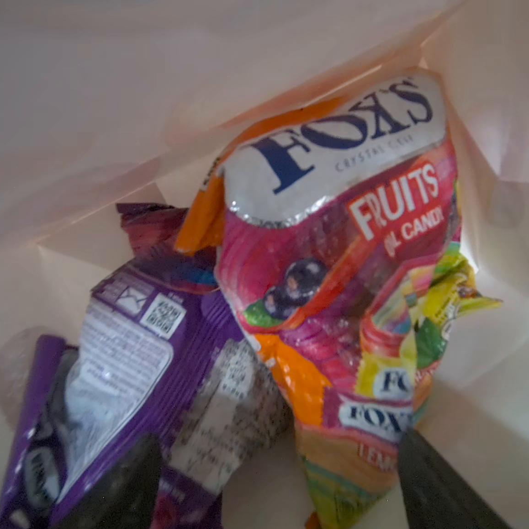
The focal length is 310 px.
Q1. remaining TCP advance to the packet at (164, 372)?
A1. 0.017 m

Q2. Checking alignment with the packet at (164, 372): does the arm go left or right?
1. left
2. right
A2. 1. left

